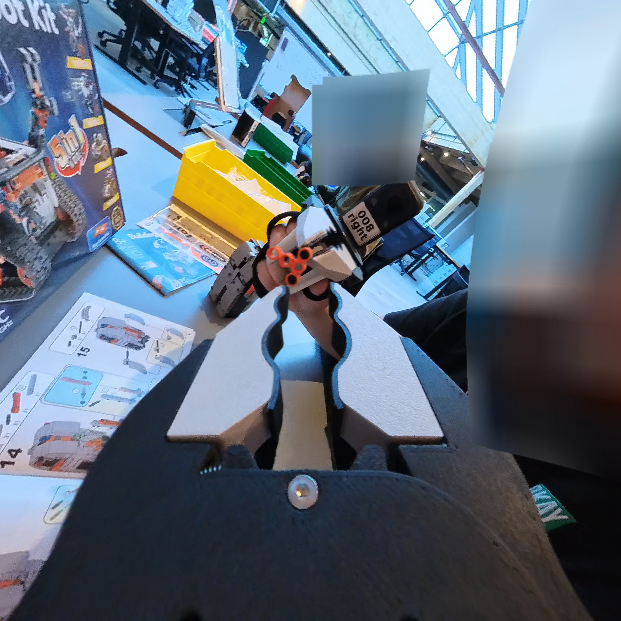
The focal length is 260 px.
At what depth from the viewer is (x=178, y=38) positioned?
344.5 cm

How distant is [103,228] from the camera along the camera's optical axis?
0.33m

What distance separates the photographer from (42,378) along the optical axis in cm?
22.2

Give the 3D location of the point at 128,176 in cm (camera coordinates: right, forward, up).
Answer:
(-35.3, 50.4, 25.9)

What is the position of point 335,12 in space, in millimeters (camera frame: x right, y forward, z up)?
(467, 4922, 5625)

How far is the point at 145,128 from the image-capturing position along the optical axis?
719 millimetres

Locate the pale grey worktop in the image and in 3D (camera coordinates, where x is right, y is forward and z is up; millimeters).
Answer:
(141, 161), at (-374, 575, 329)

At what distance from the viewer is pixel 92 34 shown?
3267 millimetres

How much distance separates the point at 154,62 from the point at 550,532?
558.8cm

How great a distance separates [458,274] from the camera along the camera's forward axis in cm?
379.4

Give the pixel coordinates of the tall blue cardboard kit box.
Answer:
(50, 168)

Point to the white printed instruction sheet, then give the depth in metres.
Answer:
[101,363], 0.260 metres

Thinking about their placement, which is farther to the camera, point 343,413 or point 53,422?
point 53,422

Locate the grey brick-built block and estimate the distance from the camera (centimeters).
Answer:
[235, 282], 38.6 centimeters

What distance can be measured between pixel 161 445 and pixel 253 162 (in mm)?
992

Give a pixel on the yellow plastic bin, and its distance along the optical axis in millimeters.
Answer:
(218, 188), 544 millimeters

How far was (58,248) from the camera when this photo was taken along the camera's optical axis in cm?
25.3

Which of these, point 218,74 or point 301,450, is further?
point 218,74

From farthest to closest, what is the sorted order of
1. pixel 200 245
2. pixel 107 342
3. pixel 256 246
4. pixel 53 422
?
pixel 200 245 > pixel 256 246 > pixel 107 342 > pixel 53 422

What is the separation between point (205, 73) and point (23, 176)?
592.7 cm

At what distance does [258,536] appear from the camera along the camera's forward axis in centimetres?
4.5

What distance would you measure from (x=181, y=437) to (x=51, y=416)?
0.23 meters
